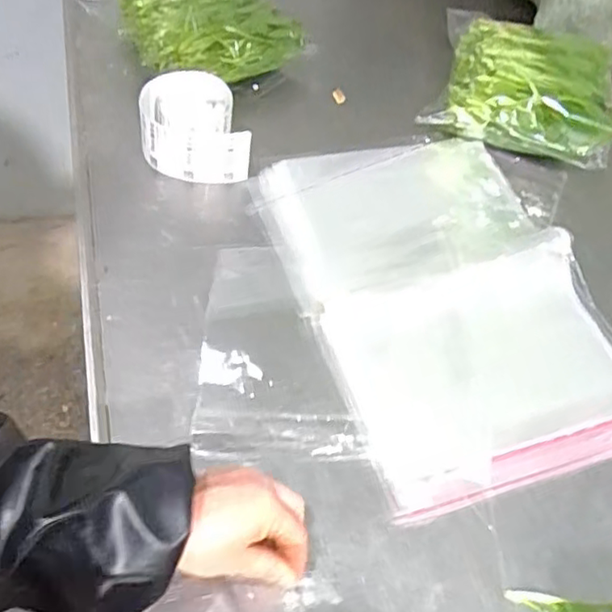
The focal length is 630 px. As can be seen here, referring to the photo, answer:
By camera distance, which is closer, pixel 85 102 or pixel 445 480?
pixel 445 480

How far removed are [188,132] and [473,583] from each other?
47.5 centimetres

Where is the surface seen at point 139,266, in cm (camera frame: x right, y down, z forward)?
(-15.9, -3.7, 59.3)

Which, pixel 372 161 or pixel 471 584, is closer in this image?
pixel 471 584

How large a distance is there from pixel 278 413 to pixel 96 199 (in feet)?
0.950

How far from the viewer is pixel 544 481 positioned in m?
0.527

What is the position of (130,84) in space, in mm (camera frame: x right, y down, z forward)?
(-206, -257, 744)

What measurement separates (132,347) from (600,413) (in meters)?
0.410

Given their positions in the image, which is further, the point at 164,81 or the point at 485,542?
the point at 164,81

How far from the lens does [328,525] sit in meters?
0.479

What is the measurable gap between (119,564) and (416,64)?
36.51 inches

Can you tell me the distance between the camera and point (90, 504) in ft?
1.112

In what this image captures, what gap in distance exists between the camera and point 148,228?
622 millimetres

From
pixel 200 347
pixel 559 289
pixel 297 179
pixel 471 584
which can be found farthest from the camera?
pixel 297 179

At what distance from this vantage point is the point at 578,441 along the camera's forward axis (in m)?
0.548

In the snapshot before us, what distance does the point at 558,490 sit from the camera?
525mm

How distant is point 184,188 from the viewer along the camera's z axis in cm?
67.1

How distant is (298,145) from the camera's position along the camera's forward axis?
0.808 m

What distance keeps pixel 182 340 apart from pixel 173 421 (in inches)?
3.19

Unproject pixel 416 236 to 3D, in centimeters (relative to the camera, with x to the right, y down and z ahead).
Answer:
(10.5, -6.5, 63.0)

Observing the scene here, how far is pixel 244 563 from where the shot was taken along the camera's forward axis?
0.399m

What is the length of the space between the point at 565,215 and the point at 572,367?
20.4cm

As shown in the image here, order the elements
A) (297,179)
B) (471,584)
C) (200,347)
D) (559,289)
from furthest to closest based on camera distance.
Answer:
(297,179) > (559,289) > (200,347) > (471,584)
